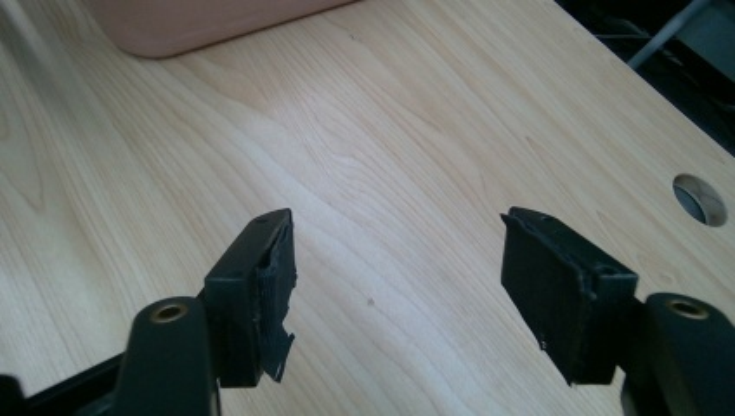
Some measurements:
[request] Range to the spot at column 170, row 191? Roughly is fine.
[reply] 21 centimeters
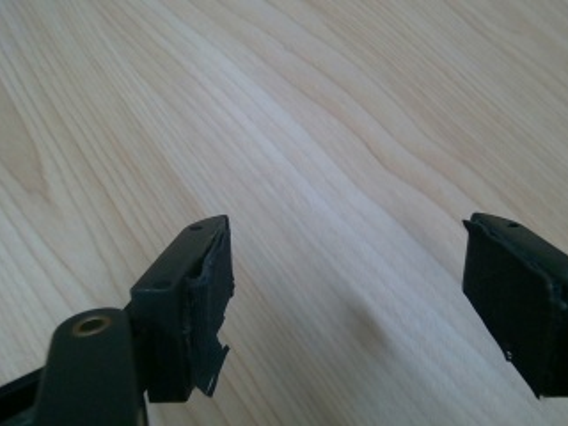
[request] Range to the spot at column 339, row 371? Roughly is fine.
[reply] 12 centimeters
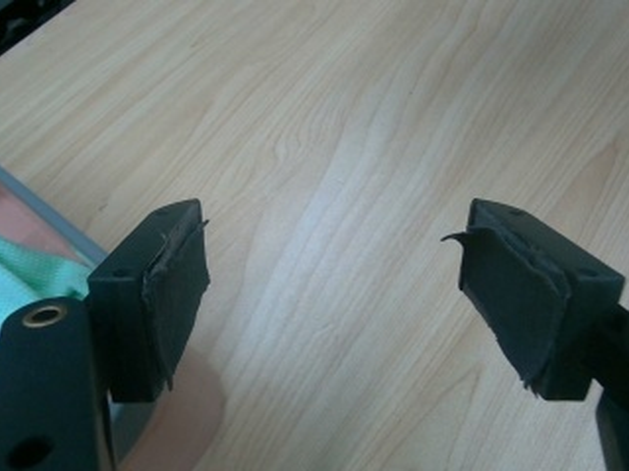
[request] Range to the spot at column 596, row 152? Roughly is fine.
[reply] 22 centimeters
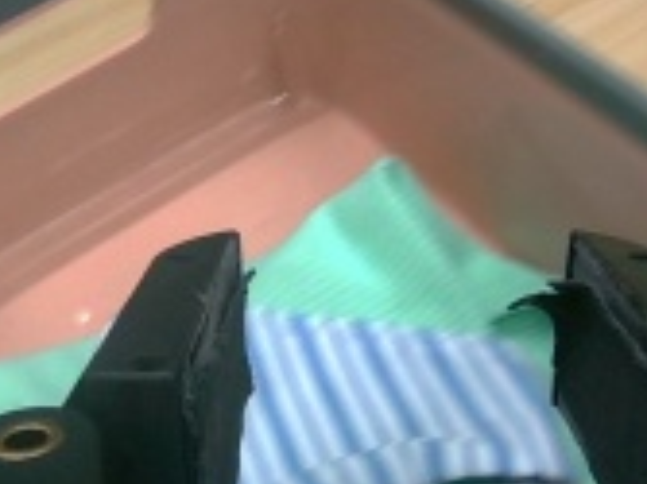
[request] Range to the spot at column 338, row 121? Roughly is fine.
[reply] 32 centimeters
